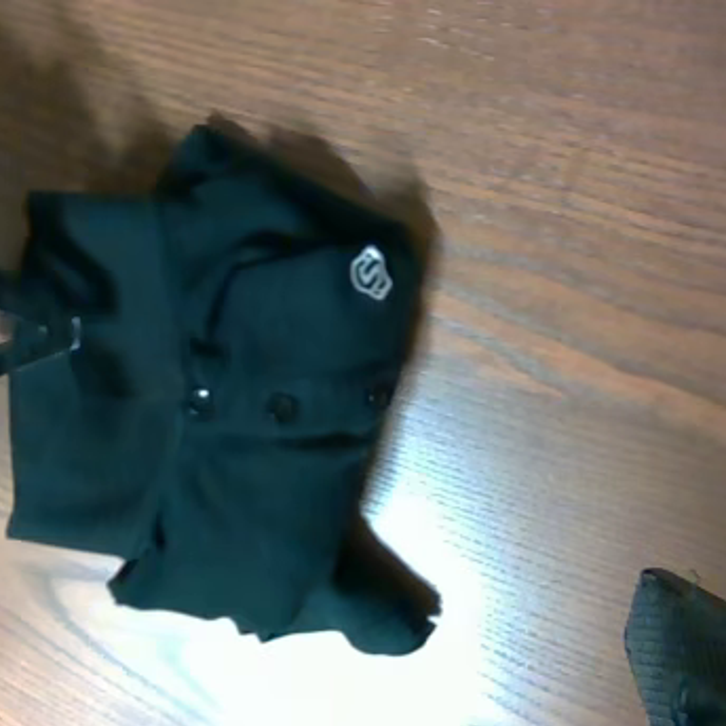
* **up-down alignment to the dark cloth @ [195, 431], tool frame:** Down: 3.2 inches.
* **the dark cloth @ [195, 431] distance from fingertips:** 8.7 inches.
